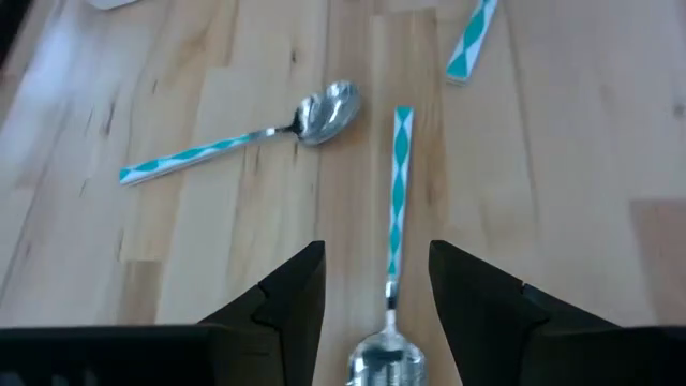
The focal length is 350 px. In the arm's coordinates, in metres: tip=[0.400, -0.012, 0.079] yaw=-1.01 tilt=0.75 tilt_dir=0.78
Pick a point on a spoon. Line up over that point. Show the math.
Spoon: at (325, 113)
Where the gripper would land: (397, 288)
Error right in the picture ~ -0.037 m
Error up in the picture ~ 0.103 m
Picture right, in the arm's axes = (cos(yaw), sin(yaw)) = (cos(-1.01), sin(-1.01)) = (0.532, -0.847)
Picture up, in the arm's axes = (-sin(yaw), cos(yaw)) = (0.847, 0.532)
Move = error right * picture right + error up * picture up = -0.037 * (0.532, -0.847) + 0.103 * (0.847, 0.532) = (0.068, 0.086) m
Target = tip + move = (0.400, -0.012) + (0.068, 0.086) = (0.468, 0.074) m
Length of the move = sqrt(0.068**2 + 0.086**2) = 0.110 m
Lined up to begin with (within 0.02 m)? 0.110 >= 0.02, so no
